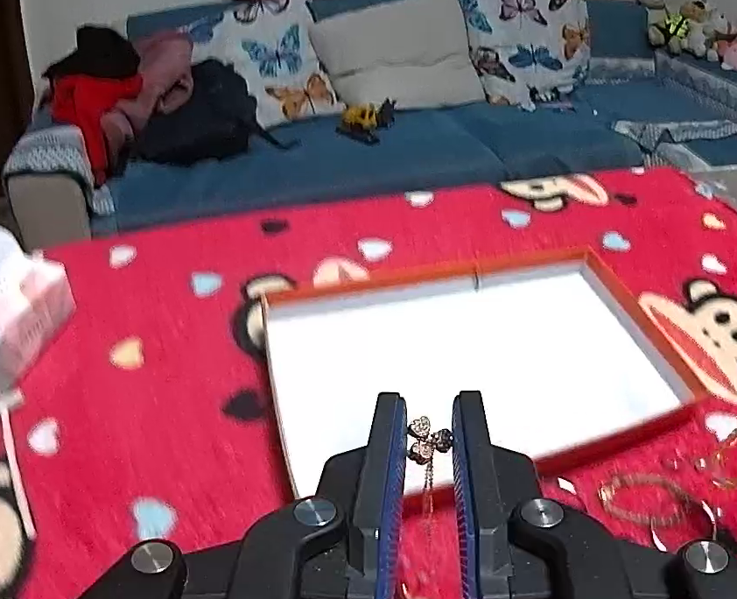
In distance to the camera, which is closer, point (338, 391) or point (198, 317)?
point (338, 391)

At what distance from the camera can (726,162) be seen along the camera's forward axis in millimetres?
1437

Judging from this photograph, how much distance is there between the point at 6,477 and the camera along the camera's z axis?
1.038 feet

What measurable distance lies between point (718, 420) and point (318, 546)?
15.67 inches

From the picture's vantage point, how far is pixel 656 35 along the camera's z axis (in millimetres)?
1980

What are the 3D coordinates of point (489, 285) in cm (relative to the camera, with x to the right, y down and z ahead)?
(10.7, -1.2, 46.8)

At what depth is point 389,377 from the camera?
0.395m

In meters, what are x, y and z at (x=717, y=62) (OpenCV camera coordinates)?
(1.476, -1.012, 1.788)

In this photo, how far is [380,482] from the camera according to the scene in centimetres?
8.7

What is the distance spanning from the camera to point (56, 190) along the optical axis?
44.27 inches

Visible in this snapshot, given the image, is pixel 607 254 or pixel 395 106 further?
pixel 395 106

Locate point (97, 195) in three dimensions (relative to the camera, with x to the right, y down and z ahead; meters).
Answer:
(-0.716, -0.257, 1.265)

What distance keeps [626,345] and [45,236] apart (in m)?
1.303

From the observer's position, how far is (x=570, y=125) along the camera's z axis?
1659 millimetres

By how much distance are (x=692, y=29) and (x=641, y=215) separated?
200.1 cm

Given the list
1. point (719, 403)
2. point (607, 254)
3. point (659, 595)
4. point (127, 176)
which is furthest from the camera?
point (127, 176)

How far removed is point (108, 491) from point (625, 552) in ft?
1.122

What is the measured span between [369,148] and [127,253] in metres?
1.059

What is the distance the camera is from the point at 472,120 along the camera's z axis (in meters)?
1.674

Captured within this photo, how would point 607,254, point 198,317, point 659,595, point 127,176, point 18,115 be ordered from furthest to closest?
1. point 18,115
2. point 127,176
3. point 607,254
4. point 198,317
5. point 659,595

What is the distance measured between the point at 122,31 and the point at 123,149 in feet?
1.987

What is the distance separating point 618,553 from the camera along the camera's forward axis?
0.064 metres

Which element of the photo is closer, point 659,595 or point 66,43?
point 659,595
